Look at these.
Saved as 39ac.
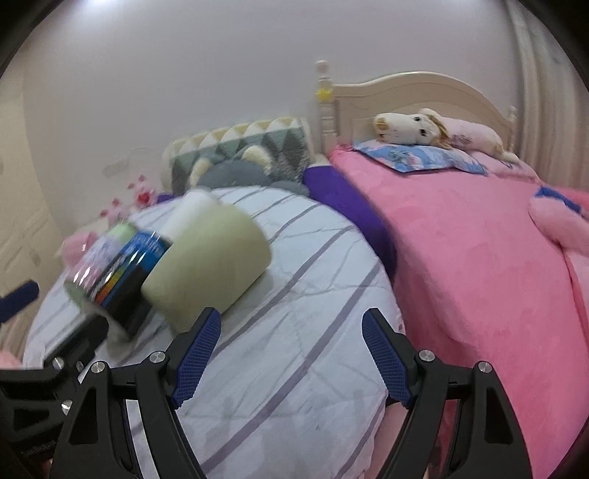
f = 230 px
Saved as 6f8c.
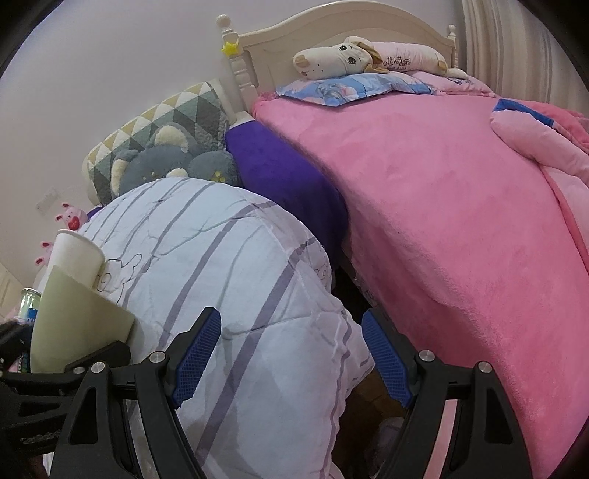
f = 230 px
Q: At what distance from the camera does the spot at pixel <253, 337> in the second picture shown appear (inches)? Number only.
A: 4.6
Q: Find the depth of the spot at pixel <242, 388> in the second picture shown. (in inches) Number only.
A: 3.9
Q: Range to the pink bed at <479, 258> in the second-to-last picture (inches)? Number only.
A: 15.7
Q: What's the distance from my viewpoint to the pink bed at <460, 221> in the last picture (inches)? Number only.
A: 12.1
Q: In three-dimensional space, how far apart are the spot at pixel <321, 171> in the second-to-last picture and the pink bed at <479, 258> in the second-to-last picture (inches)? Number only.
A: 26.2
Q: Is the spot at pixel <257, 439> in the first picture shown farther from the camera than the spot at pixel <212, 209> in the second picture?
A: No.
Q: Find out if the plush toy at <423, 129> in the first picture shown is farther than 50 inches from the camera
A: No.
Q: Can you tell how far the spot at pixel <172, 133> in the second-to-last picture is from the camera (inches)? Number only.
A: 38.7
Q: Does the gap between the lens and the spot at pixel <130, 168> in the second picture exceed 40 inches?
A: No.
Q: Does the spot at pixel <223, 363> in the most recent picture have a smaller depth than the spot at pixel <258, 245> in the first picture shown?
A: Yes.
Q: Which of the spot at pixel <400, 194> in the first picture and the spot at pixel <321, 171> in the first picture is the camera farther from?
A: spot at pixel <321, 171> in the first picture
